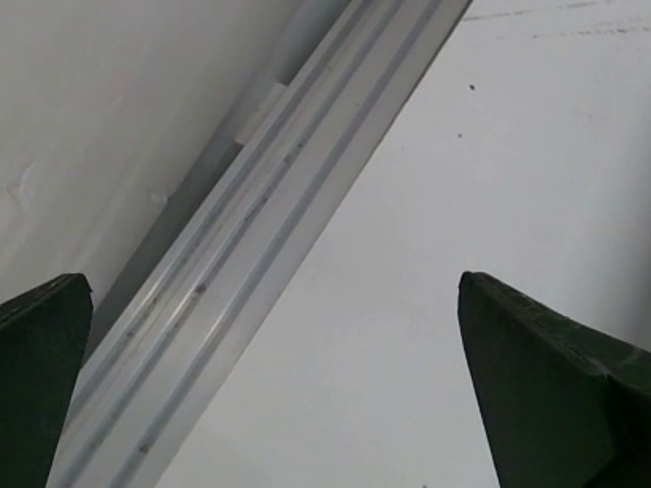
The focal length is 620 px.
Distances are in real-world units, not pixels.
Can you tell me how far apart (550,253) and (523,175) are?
6.1 centimetres

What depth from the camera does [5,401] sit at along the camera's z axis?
0.106 metres

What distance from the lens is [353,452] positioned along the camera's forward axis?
1.207ft

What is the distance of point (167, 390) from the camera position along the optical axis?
15.54 inches

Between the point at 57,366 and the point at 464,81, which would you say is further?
the point at 464,81

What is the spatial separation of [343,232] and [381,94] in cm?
13.7

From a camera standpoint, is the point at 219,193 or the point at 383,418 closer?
the point at 383,418

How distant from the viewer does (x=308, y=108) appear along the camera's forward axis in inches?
19.91

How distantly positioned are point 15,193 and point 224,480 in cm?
20.8

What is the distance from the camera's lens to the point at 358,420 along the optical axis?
376mm

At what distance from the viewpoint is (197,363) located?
407 mm

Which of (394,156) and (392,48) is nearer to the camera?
(394,156)

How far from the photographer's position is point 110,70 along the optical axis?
1.262 ft

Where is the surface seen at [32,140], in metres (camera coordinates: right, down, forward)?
(-0.169, -0.060, 0.348)

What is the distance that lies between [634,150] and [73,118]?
1.253 feet

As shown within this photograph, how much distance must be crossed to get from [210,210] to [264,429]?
6.88 inches

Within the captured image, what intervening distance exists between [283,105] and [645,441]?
465 millimetres

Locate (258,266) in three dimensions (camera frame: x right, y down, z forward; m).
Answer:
(-0.048, 0.015, 0.439)

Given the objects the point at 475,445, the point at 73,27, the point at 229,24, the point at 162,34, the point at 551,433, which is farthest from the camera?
the point at 229,24

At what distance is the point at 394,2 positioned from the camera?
0.550 metres

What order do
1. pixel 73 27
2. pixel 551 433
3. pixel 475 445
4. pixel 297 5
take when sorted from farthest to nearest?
pixel 297 5, pixel 475 445, pixel 73 27, pixel 551 433

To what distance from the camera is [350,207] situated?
1.447 feet

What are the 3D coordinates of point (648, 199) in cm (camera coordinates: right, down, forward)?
(21.9, -3.1, 43.0)
